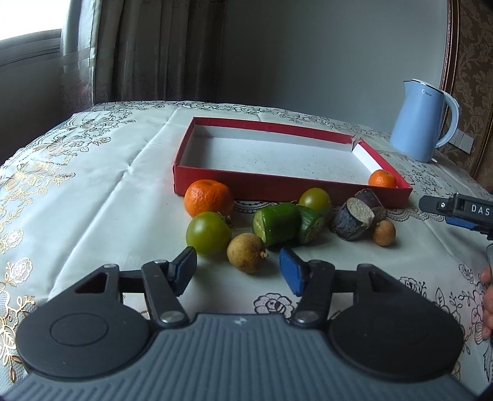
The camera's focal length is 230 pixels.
Prompt: The small round brown fruit at (246, 252) is fixed in place. Closer to the camera or farther from it: which way does the flat red cardboard box lid have to go to reach it?
Response: closer

Prompt: Is the small round brown fruit at (246, 252) narrow enough for fingers limited to a 38 mm opening? Yes or no?
Response: yes

Prompt: If the small round brown fruit at (246, 252) were slid to the flat red cardboard box lid, which way would it move in the image, down or up?
Response: up

